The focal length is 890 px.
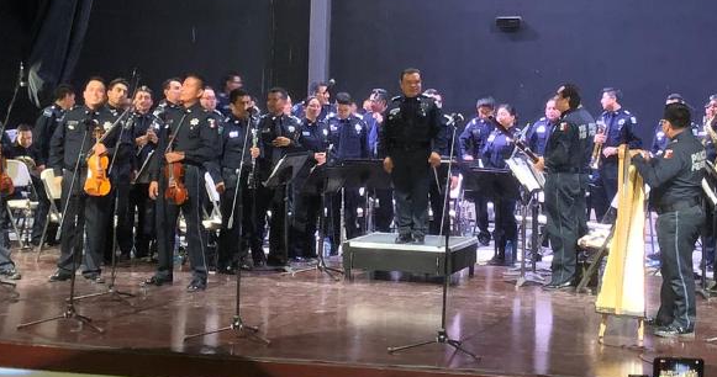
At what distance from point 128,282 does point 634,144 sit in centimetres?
626

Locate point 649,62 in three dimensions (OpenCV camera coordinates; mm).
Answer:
(4166, -1808, 12489)

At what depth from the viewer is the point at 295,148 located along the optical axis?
9368mm

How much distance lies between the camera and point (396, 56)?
44.5 ft

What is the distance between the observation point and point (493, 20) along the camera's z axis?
13097mm

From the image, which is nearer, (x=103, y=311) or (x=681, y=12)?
(x=103, y=311)

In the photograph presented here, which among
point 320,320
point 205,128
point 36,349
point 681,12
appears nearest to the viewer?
point 36,349

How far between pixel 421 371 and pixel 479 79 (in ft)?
28.7

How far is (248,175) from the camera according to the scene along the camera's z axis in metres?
9.09

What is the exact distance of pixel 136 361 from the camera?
5.31 meters

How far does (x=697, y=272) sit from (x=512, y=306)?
3233mm

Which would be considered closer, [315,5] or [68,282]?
[68,282]

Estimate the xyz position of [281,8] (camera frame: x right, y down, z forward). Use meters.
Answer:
(-1.18, -2.79, 13.64)

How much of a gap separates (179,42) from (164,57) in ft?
1.08

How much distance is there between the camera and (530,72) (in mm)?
12949

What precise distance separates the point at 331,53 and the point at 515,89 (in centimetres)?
294

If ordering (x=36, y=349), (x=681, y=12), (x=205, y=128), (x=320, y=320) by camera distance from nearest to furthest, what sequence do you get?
(x=36, y=349)
(x=320, y=320)
(x=205, y=128)
(x=681, y=12)

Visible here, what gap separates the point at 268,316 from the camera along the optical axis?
6.76 metres

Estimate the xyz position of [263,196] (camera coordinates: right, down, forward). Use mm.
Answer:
(-995, 82, 9369)

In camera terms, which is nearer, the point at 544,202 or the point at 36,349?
the point at 36,349

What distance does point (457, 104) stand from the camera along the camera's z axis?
43.7ft

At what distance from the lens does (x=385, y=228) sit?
10.8 meters

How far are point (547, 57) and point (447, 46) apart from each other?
152 cm
